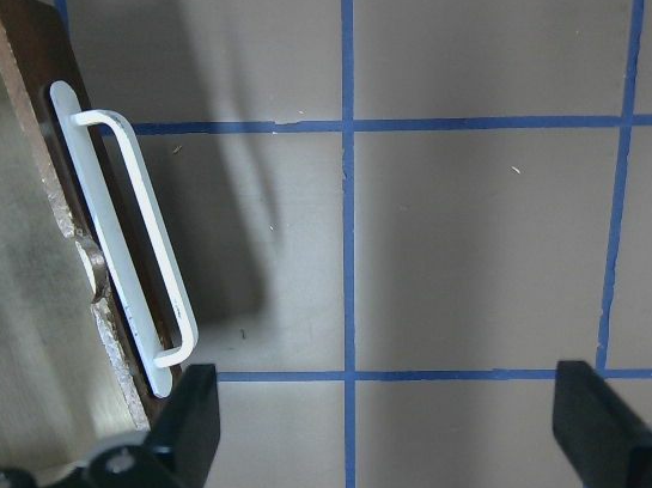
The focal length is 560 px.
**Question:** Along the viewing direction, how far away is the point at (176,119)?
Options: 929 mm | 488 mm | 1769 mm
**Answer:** 488 mm

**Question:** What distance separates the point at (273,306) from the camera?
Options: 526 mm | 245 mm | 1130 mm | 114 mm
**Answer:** 526 mm

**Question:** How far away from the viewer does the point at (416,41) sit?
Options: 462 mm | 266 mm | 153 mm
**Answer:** 462 mm

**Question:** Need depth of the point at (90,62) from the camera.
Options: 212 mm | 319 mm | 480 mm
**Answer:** 480 mm

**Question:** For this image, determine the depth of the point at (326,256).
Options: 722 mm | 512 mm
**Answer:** 512 mm

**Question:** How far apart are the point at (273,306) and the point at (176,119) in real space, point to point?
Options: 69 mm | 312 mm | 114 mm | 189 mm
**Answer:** 189 mm

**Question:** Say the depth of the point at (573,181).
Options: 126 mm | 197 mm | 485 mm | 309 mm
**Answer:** 485 mm

